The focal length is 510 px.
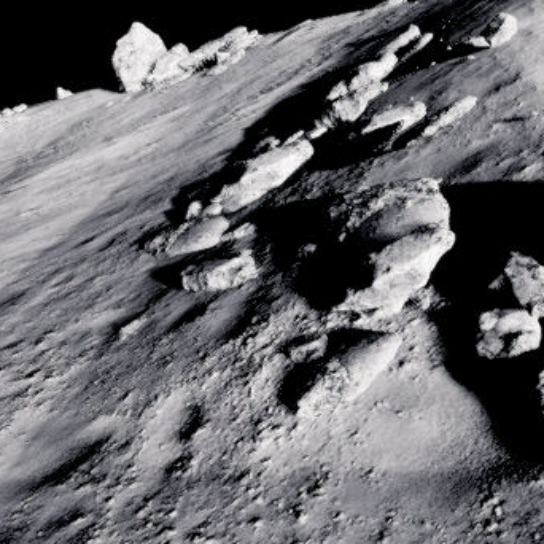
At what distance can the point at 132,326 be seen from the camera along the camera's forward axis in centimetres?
699

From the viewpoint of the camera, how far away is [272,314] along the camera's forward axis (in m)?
5.76

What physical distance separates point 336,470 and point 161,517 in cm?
152

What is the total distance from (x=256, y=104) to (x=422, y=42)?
7543mm

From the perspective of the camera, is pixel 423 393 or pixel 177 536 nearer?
pixel 177 536

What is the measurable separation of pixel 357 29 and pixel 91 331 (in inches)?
667

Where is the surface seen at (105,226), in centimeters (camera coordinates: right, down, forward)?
(-397, -102, 1192)

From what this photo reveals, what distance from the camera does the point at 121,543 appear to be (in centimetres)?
381

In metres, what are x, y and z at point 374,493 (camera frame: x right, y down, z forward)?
(0.76, 1.67, 3.71)

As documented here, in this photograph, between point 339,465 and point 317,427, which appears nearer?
point 339,465

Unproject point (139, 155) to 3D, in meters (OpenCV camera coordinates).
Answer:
(-4.76, -3.99, 18.24)

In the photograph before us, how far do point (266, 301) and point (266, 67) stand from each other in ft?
56.0

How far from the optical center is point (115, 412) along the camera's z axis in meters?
5.27

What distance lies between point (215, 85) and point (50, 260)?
1426 cm

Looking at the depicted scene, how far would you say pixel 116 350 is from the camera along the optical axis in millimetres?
6597

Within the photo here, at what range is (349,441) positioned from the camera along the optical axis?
4171mm

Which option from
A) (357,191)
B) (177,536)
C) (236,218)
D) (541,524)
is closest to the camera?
(541,524)

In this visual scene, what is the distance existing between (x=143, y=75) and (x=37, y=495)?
28908 mm

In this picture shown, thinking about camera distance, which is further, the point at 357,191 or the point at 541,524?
the point at 357,191

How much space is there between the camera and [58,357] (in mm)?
6920

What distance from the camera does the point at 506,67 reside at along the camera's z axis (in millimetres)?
9277

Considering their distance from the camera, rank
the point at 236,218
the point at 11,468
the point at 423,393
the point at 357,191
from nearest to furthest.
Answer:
1. the point at 423,393
2. the point at 11,468
3. the point at 357,191
4. the point at 236,218

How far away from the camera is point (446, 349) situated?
4.63 m
